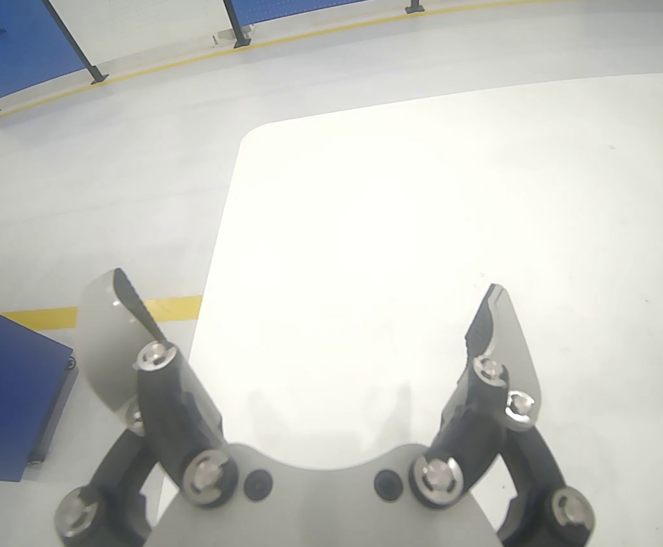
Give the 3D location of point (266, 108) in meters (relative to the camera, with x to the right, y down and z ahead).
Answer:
(-0.413, -1.048, 1.930)

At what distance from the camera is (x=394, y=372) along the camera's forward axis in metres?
0.27

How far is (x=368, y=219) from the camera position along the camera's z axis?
372 millimetres

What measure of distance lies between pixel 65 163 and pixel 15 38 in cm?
186.5

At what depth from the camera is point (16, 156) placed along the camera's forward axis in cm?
224.2

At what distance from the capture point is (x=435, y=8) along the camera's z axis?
8.019ft

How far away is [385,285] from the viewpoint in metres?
0.32

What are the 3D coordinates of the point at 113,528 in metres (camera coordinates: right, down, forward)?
(-0.047, 0.055, 0.062)

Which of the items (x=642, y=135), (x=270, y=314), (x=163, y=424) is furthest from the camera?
(x=642, y=135)

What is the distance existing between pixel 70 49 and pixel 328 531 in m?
4.17

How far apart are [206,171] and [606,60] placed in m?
2.41

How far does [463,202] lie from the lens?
0.36 m

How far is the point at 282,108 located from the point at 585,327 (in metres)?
2.04

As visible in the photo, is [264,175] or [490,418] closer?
[490,418]

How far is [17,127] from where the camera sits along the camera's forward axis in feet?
8.61

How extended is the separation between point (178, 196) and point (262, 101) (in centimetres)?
92.5

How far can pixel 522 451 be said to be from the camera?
76mm

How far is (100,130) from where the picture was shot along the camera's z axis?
220.1 cm

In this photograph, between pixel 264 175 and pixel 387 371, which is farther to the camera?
pixel 264 175

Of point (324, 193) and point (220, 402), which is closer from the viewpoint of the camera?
point (220, 402)

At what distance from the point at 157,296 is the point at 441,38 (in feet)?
8.13

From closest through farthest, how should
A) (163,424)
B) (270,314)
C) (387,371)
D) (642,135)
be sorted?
(163,424)
(387,371)
(270,314)
(642,135)

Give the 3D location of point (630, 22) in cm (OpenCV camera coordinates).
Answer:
(212.8, -178.1, 192.4)
